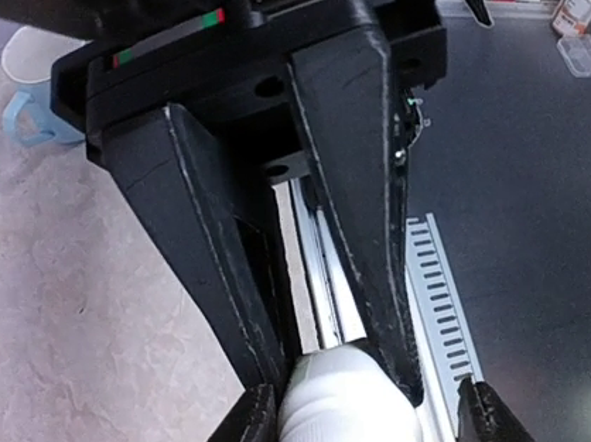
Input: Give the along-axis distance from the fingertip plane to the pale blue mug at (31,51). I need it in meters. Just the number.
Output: 0.324
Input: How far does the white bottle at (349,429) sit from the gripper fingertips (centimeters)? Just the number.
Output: 2.4
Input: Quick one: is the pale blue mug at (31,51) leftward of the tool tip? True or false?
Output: true
